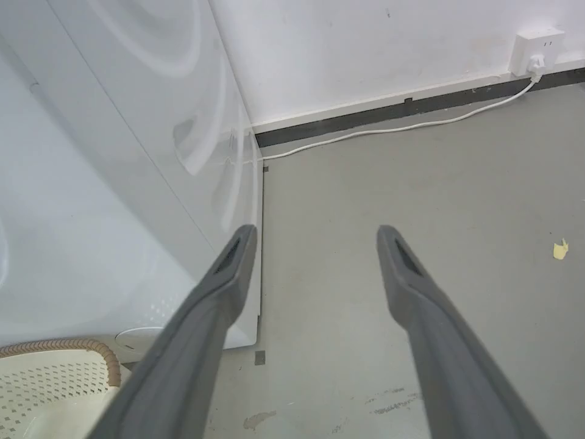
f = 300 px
**Question:** Would you say the spot at pixel (1, 410) or the wall socket is farther from the camera? Format: JSON
**Answer:** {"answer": "wall socket"}

**Question:** Give the depth of the spot at pixel (582, 394) relative to the camera. [millimeters] Format: JSON
**Answer:** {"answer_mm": 332}

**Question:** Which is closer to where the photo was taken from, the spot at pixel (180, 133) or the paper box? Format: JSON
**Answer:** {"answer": null}

